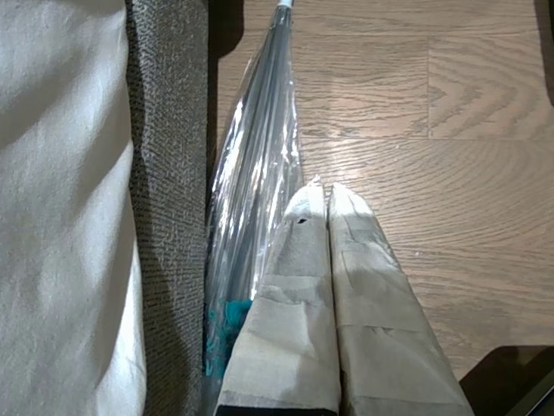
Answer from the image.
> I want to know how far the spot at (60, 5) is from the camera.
About 212 mm
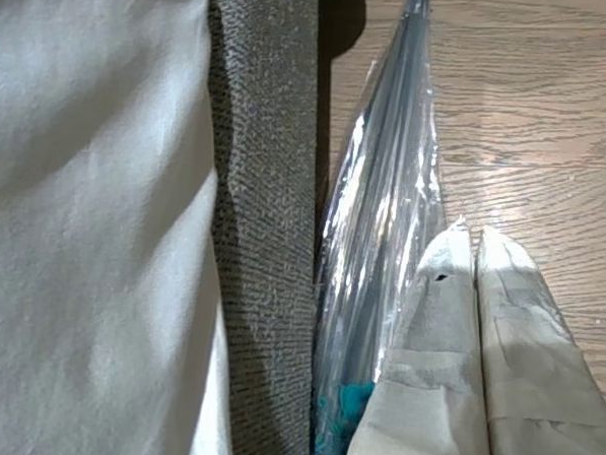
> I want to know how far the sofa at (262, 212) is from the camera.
About 358 mm
